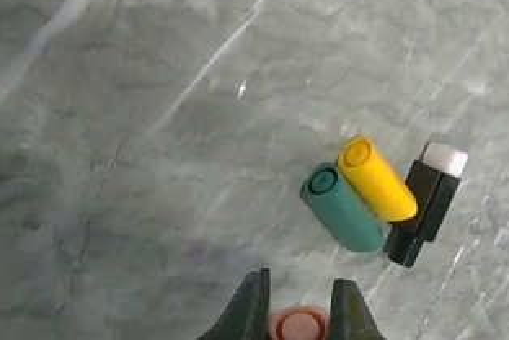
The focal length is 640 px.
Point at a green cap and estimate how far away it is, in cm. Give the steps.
Position in the image: (346, 218)
Edge pixels: (325, 226), (360, 198)
Apparent size = sqrt((360 - 325)^2 + (226 - 198)^2) = 45 px
Real size ≈ 1.3 cm
Depth = focal length * real size / apparent size = 640 * 1.3 / 45 = 18.5 cm
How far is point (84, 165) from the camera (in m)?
0.13
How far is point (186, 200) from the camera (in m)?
0.15
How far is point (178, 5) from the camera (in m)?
0.13
